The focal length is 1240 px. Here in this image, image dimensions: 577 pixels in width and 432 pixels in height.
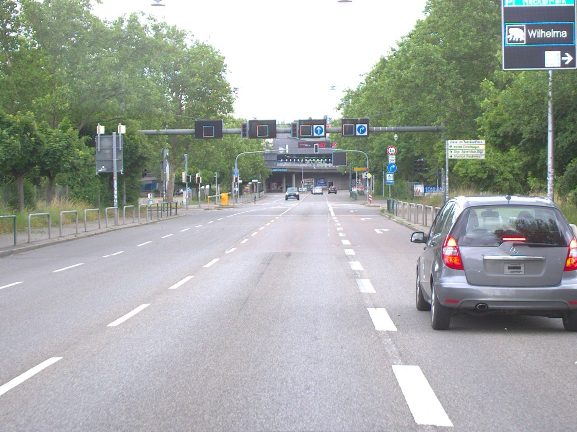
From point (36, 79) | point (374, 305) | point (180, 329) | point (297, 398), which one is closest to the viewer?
point (297, 398)

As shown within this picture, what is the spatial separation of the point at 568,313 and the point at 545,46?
27.7m

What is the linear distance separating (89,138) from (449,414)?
180 ft

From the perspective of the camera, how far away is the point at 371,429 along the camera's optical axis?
8152 mm

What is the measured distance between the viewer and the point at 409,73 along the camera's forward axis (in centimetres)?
7430

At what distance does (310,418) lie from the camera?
8689 mm

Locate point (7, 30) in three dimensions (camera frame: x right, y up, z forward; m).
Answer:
(-15.60, 10.26, 68.60)

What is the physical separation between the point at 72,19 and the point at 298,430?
58736mm

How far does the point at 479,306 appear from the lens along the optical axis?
43.2ft

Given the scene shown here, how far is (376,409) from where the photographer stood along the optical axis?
893cm

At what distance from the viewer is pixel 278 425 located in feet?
27.5

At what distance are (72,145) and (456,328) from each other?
4186 centimetres

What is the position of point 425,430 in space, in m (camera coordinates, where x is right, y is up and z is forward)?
(0.91, -1.42, 8.20)

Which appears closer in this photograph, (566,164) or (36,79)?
(566,164)

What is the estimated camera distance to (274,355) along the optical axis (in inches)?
470

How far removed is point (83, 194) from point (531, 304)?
186 ft

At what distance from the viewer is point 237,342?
13195mm

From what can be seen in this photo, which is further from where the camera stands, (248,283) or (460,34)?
(460,34)

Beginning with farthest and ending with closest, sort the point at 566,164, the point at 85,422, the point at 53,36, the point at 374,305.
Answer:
1. the point at 53,36
2. the point at 566,164
3. the point at 374,305
4. the point at 85,422

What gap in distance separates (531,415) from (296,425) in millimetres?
1721

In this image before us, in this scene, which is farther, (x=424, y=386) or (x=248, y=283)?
(x=248, y=283)

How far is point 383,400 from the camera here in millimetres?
9379

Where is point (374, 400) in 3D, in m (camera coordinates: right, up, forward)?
(0.65, -1.39, 9.36)
